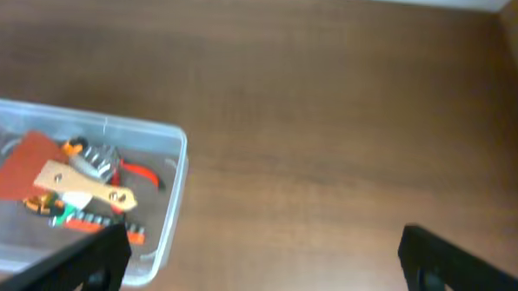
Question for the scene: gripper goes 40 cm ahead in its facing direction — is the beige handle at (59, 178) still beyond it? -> no
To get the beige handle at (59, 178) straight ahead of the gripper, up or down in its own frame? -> down
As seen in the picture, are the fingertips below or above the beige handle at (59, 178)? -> below
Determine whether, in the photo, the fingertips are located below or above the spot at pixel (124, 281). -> above
